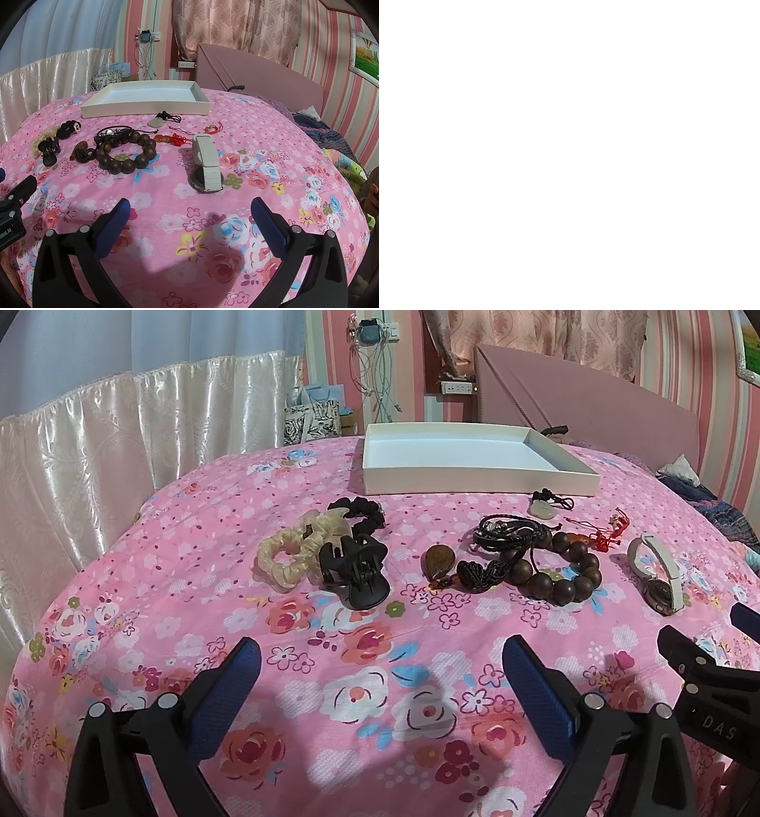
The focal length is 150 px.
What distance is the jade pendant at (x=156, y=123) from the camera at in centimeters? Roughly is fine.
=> It's 29 cm away.
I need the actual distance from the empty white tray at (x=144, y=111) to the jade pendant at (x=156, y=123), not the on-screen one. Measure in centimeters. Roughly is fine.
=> They're about 6 cm apart.
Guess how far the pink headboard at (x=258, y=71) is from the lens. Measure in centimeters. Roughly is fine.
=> 118 cm from the camera.
